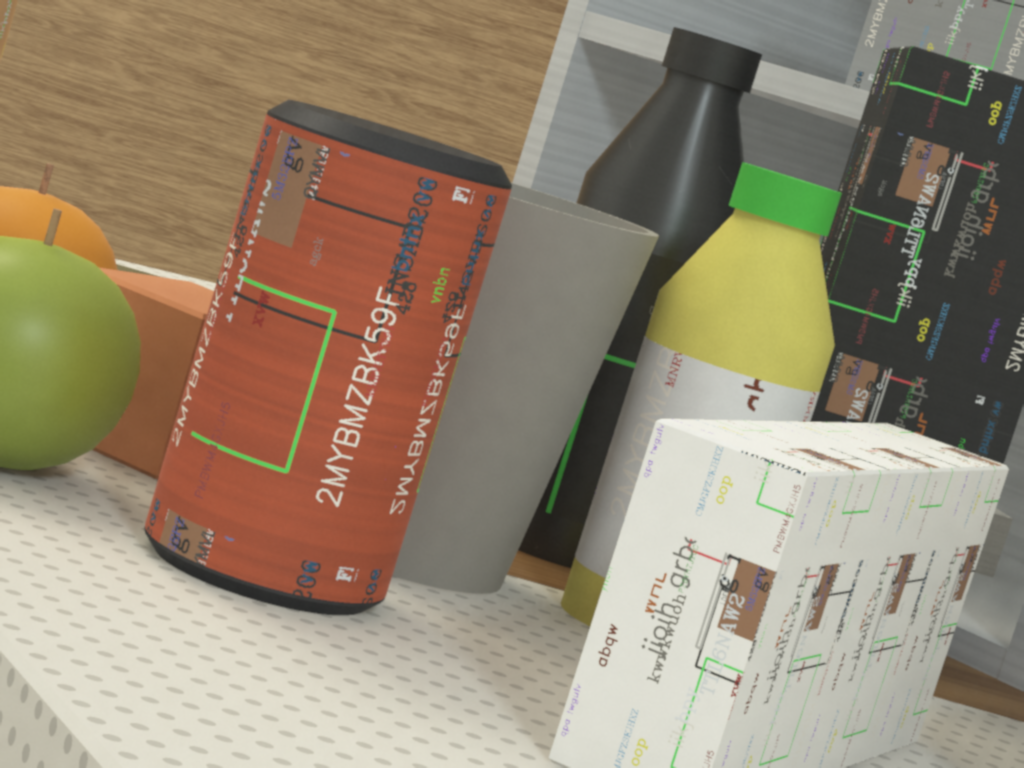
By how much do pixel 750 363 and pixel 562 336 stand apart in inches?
2.14

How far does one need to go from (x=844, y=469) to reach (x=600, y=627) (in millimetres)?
67

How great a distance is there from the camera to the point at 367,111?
14.026 ft

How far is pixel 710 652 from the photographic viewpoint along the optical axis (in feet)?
1.905

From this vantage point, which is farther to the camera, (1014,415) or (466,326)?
(1014,415)

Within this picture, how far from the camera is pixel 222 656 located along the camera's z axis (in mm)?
600

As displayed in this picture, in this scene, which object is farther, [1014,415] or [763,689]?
[1014,415]

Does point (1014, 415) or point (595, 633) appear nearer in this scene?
point (595, 633)

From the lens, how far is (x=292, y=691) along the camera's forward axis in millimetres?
589

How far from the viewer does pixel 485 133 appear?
4301 millimetres

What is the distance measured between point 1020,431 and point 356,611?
50.3 cm

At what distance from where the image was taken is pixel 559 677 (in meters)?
0.683

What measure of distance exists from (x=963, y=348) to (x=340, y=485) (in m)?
0.248

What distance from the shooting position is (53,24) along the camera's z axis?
420.0 centimetres

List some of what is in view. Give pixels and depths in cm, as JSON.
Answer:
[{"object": "box", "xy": [778, 597], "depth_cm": 58.2}]

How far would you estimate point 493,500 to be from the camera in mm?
743

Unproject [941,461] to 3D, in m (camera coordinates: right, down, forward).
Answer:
(0.112, 0.020, 0.684)

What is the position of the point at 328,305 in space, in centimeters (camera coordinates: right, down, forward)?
(-4.5, -1.9, 65.1)
